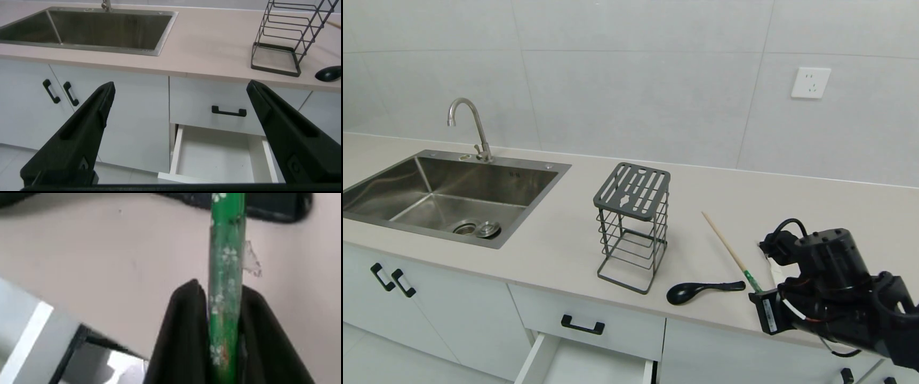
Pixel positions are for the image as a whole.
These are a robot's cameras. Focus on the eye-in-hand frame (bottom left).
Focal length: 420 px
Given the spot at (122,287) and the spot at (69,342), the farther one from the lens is the spot at (69,342).
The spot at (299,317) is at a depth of 18.0 cm.
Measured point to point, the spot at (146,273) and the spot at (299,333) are 7.2 cm apart.
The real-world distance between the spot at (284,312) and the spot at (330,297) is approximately 2.1 cm.
